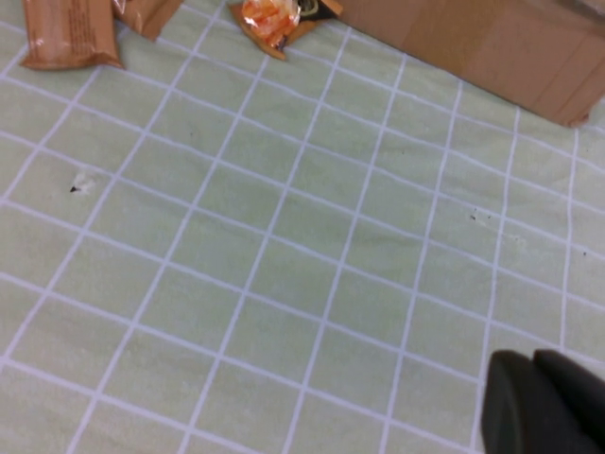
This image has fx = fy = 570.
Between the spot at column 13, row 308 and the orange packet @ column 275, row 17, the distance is 26.9 cm.
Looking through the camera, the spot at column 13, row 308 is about 30.0 cm away.
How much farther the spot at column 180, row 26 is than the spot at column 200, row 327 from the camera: 10.7 cm.
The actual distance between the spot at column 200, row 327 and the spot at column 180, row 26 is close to 23.3 cm.
